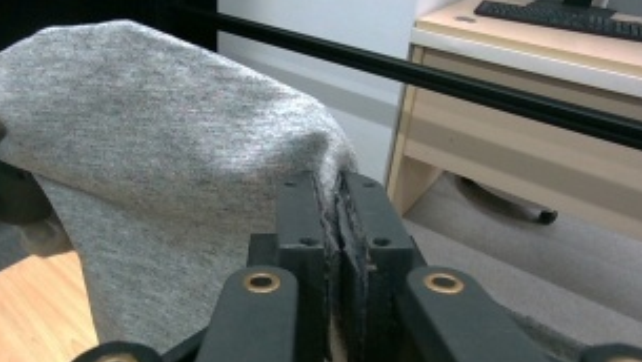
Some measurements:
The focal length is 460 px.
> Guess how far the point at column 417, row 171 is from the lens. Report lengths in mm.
About 1676 mm.
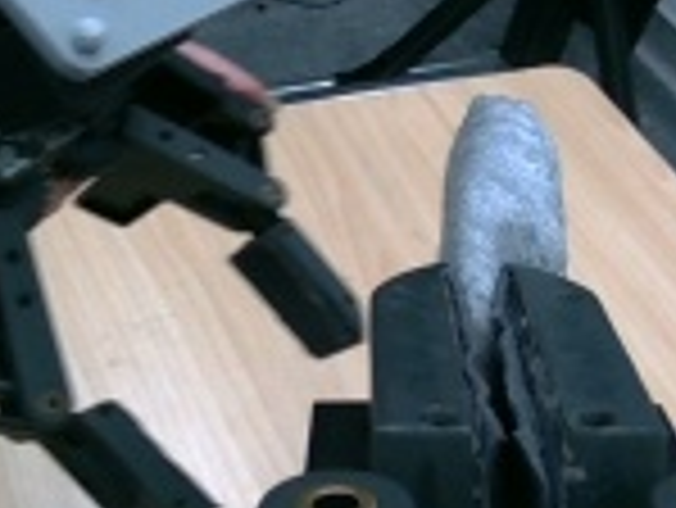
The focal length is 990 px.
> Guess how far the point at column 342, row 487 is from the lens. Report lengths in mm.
About 70 mm.
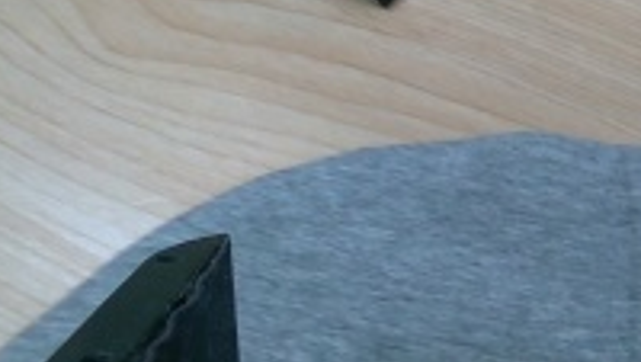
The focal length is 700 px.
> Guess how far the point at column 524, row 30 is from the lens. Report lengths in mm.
About 179 mm.
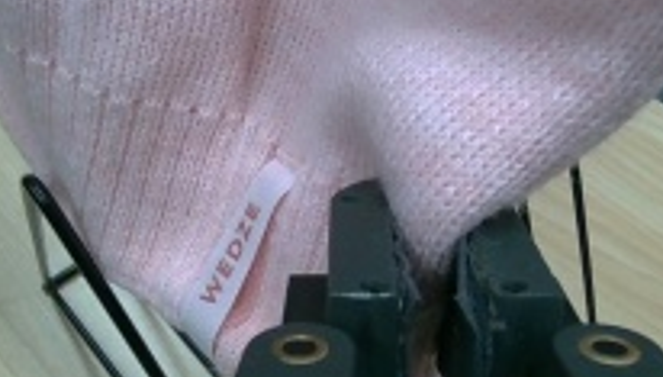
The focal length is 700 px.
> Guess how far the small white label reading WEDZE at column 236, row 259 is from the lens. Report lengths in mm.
About 155 mm.
